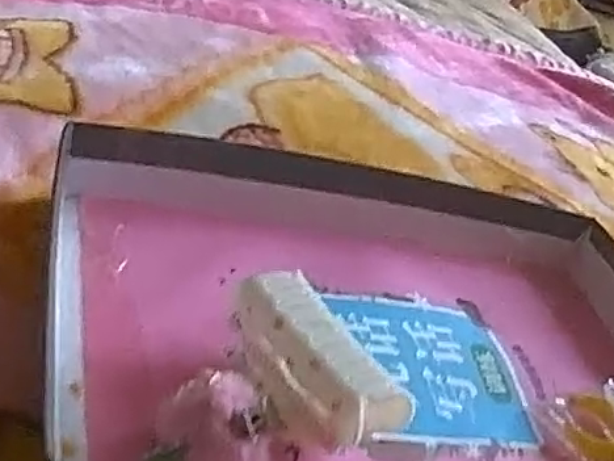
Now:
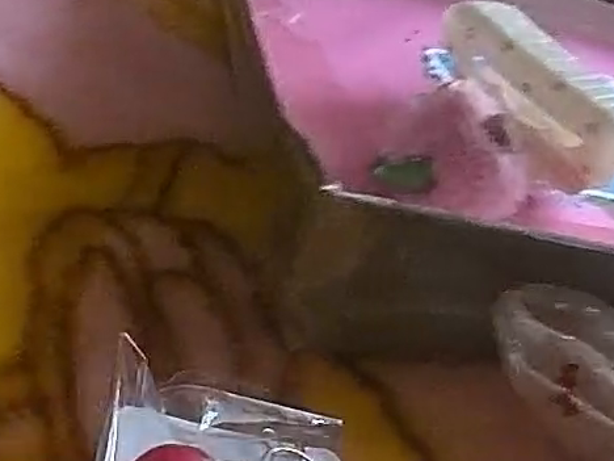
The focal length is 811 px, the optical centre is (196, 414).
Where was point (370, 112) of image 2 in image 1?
[163, 378]
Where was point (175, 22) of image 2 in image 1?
[14, 277]
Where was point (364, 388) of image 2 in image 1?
out of view
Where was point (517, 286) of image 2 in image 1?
out of view
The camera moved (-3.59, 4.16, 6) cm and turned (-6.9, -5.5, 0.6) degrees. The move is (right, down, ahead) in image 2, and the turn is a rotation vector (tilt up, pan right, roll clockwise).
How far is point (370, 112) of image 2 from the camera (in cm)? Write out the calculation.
Same point in image 1: (163, 378)
Lens distortion: too large to triangulate
Estimated depth: about 23.3 cm
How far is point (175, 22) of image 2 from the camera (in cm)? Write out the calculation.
Same point in image 1: (14, 277)
Lens distortion: too large to triangulate
Estimated depth: about 25.5 cm
